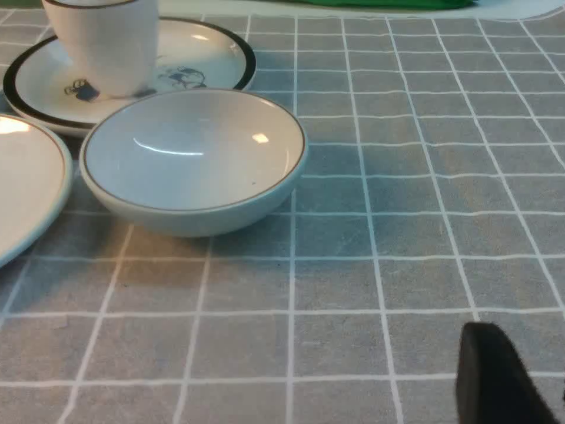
In camera coordinates, the plate seen at [205, 59] has a depth of 47.9 cm.
The bowl measures 12.5 cm across.
